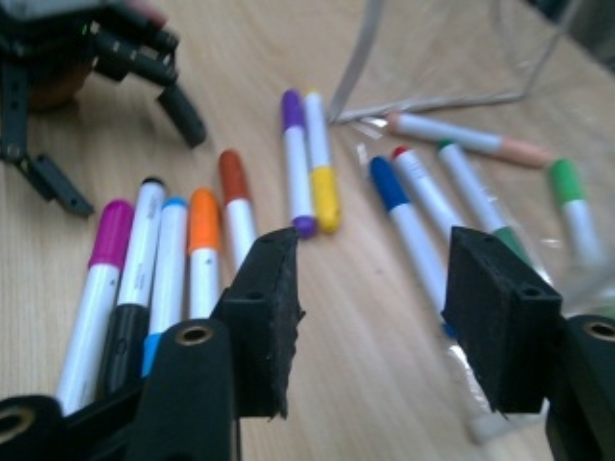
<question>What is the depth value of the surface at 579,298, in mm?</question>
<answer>The estimated depth of the surface at 579,298 from the camera is 107 millimeters.</answer>
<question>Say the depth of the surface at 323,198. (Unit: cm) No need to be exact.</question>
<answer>From the lens, the surface at 323,198 is about 27 centimeters away.</answer>
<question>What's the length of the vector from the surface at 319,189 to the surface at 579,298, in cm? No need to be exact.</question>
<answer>The Euclidean distance from the surface at 319,189 to the surface at 579,298 measures 18 centimeters.</answer>
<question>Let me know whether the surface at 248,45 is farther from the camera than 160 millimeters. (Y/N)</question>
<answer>Y</answer>
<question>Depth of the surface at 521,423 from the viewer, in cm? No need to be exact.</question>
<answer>Relative to the camera, the surface at 521,423 sits at a depth of 21 centimeters.</answer>
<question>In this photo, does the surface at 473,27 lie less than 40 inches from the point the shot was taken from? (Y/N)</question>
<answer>Y</answer>
